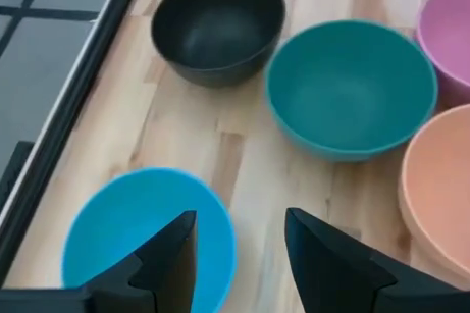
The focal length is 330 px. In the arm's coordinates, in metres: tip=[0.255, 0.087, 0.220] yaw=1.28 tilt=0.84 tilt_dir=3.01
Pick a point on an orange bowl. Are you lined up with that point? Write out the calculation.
Orange bowl: at (465, 185)
Where the gripper would land if lowered vertically: (263, 297)
Offset right in the picture ~ 0.201 m
Offset up in the picture ~ 0.097 m
Picture right, in the arm's axes = (cos(yaw), sin(yaw)) = (cos(1.28), sin(1.28)) = (0.287, 0.958)
Picture up, in the arm's axes = (-sin(yaw), cos(yaw)) = (-0.958, 0.287)
Move = offset right * picture right + offset up * picture up = 0.201 * (0.287, 0.958) + 0.097 * (-0.958, 0.287) = (-0.035, 0.220) m
New position = tip + move = (0.255, 0.087) + (-0.035, 0.220) = (0.220, 0.307) m
Length of the move = sqrt((-0.035)**2 + 0.220**2) = 0.223 m
Lined up (within 0.02 m)? 0.223 >= 0.02, so no
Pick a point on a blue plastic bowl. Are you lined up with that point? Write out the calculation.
Blue plastic bowl: at (143, 199)
Where the gripper would land if lowered vertically: (263, 297)
Offset right in the picture ~ -0.108 m
Offset up in the picture ~ 0.086 m
Picture right, in the arm's axes = (cos(yaw), sin(yaw)) = (cos(1.28), sin(1.28)) = (0.287, 0.958)
Picture up, in the arm's axes = (-sin(yaw), cos(yaw)) = (-0.958, 0.287)
Move = offset right * picture right + offset up * picture up = -0.108 * (0.287, 0.958) + 0.086 * (-0.958, 0.287) = (-0.113, -0.079) m
New position = tip + move = (0.255, 0.087) + (-0.113, -0.079) = (0.142, 0.008) m
Length of the move = sqrt((-0.113)**2 + (-0.079)**2) = 0.138 m
Lined up (within 0.02 m)? 0.138 >= 0.02, so no
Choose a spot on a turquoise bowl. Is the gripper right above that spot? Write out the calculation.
Turquoise bowl: at (352, 77)
Where the gripper would land if lowered vertically: (263, 297)
Offset right in the picture ~ 0.116 m
Offset up in the picture ~ 0.224 m
Picture right, in the arm's axes = (cos(yaw), sin(yaw)) = (cos(1.28), sin(1.28)) = (0.287, 0.958)
Picture up, in the arm's axes = (-sin(yaw), cos(yaw)) = (-0.958, 0.287)
Move = offset right * picture right + offset up * picture up = 0.116 * (0.287, 0.958) + 0.224 * (-0.958, 0.287) = (-0.181, 0.175) m
New position = tip + move = (0.255, 0.087) + (-0.181, 0.175) = (0.074, 0.262) m
Length of the move = sqrt((-0.181)**2 + 0.175**2) = 0.252 m
Lined up (within 0.02 m)? 0.252 >= 0.02, so no
